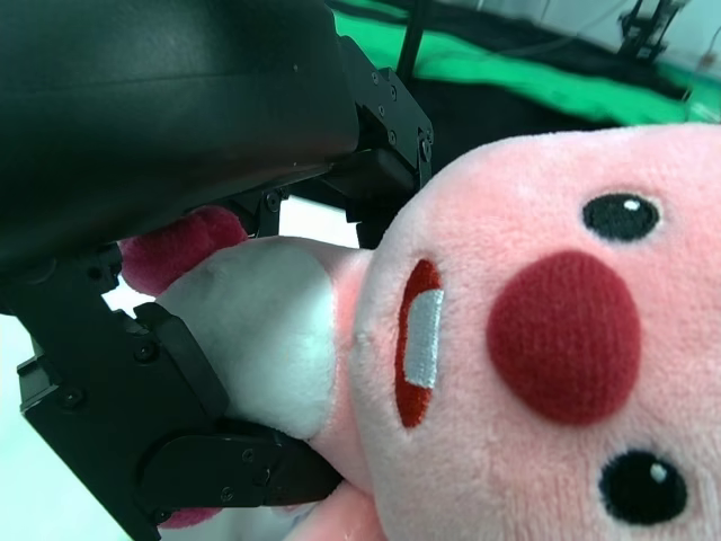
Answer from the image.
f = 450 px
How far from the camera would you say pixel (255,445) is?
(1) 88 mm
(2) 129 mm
1
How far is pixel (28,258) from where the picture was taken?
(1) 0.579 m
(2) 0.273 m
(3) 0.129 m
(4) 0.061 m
4
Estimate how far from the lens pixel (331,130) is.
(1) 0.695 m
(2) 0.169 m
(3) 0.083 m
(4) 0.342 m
3
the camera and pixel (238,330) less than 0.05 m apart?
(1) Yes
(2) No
2
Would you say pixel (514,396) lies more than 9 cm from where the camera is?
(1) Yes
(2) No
2
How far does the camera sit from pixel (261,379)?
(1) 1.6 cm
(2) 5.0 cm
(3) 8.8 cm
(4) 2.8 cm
3
